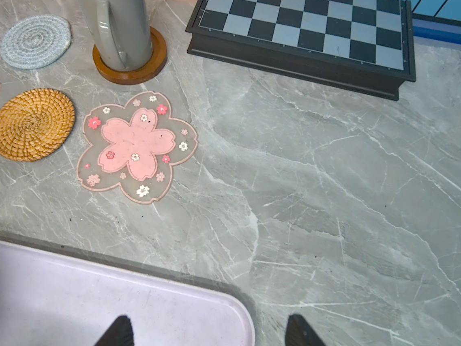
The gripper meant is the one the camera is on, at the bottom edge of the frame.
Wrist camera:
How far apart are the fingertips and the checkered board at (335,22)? ~17.4 inches
